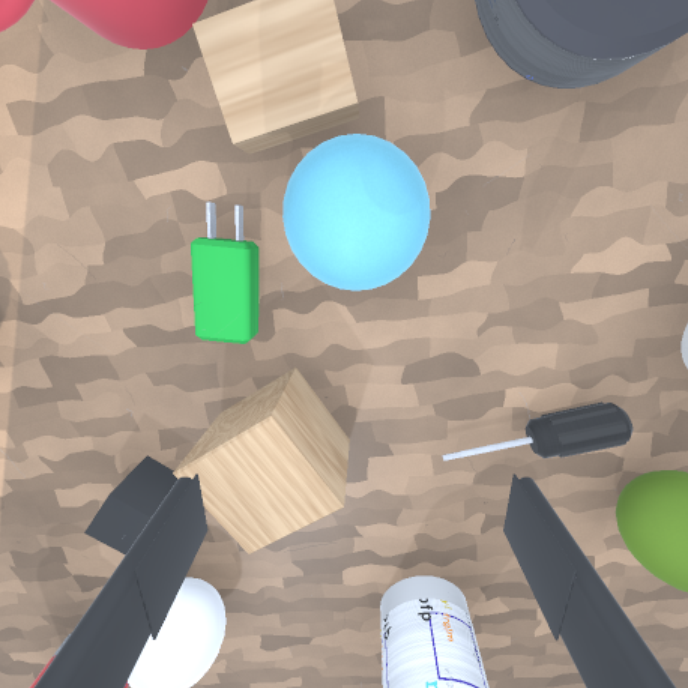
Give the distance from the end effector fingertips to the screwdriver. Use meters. 0.124 metres.
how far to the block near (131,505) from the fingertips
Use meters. 0.141 metres.
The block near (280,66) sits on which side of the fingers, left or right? Left.
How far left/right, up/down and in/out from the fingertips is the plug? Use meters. Left: 0.058 metres, up: 0.057 metres and forward: 0.069 metres.
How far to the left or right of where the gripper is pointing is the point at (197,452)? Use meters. Left: 0.070 metres.
